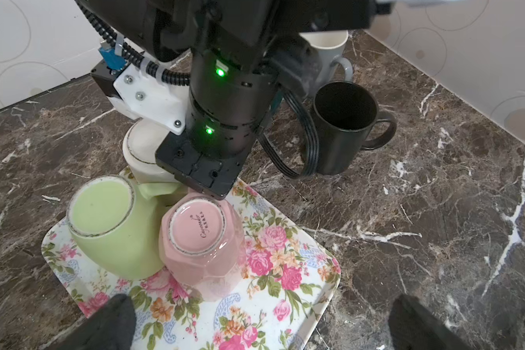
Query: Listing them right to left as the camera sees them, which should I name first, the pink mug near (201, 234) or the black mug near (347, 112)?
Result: The black mug.
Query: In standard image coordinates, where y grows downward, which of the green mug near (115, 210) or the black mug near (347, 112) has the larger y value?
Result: The green mug.
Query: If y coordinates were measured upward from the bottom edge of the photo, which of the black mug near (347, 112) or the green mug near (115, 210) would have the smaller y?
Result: The green mug.
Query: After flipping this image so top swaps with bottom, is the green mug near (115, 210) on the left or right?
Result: Left.
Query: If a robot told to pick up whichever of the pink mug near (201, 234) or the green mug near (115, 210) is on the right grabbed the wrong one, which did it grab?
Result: The green mug.
